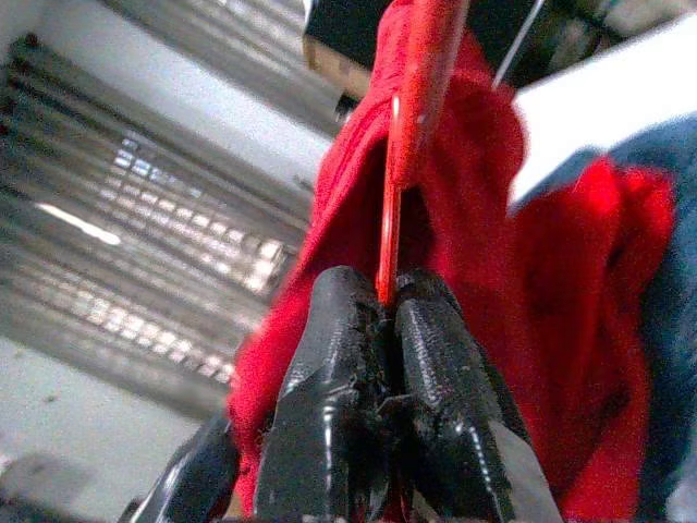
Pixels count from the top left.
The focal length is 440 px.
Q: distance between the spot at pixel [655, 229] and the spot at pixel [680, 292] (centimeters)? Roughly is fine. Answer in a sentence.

The real-world distance between the spot at pixel [655, 229] and the spot at pixel [680, 292] is approximately 4 cm.

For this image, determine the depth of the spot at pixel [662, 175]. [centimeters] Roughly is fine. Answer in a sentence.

The spot at pixel [662, 175] is at a depth of 24 cm.

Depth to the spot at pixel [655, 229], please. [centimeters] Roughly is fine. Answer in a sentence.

In this image, the depth of the spot at pixel [655, 229] is roughly 22 cm.

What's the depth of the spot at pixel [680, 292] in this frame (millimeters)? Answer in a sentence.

Along the camera's viewing axis, the spot at pixel [680, 292] is 196 mm out.

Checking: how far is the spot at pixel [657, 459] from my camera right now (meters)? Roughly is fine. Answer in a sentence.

The estimated depth of the spot at pixel [657, 459] from the camera is 0.17 m.

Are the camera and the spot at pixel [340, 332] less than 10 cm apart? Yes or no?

yes

